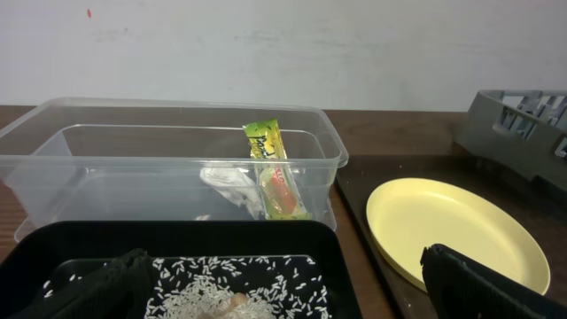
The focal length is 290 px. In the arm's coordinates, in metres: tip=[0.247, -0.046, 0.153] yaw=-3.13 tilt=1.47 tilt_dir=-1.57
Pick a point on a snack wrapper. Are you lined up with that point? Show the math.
Snack wrapper: pixel (280, 194)
Going straight down, the gripper lands: below the picture
Error right in the picture ≈ 0.007 m
Error up in the picture ≈ 0.159 m
Picture right, in the arm's axes = (cos(yaw), sin(yaw)) = (cos(-3.13), sin(-3.13)) = (-1.000, -0.012)
Picture up, in the arm's axes = (-sin(yaw), cos(yaw)) = (0.012, -1.000)
Move = error right × picture right + error up × picture up = 0.007 × (-1.000, -0.012) + 0.159 × (0.012, -1.000) = (-0.005, -0.159) m
New position = tip + move = (0.247, -0.046) + (-0.005, -0.159) = (0.242, -0.205) m
Length of the move = √((-0.005)² + (-0.159)²) = 0.159 m
Lined up (within 0.02 m)? 0.159 ≥ 0.02, so no
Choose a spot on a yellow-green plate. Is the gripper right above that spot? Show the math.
Yellow-green plate: pixel (423, 213)
Going straight down, the gripper lands: below the picture
Error right in the picture ≈ 0.195 m
Error up in the picture ≈ 0.212 m
Picture right, in the arm's axes = (cos(yaw), sin(yaw)) = (cos(-3.13), sin(-3.13)) = (-1.000, -0.012)
Picture up, in the arm's axes = (-sin(yaw), cos(yaw)) = (0.012, -1.000)
Move = error right × picture right + error up × picture up = 0.195 × (-1.000, -0.012) + 0.212 × (0.012, -1.000) = (-0.192, -0.214) m
New position = tip + move = (0.247, -0.046) + (-0.192, -0.214) = (0.055, -0.260) m
Length of the move = √((-0.192)² + (-0.214)²) = 0.288 m
Lined up (within 0.02 m)? 0.288 ≥ 0.02, so no
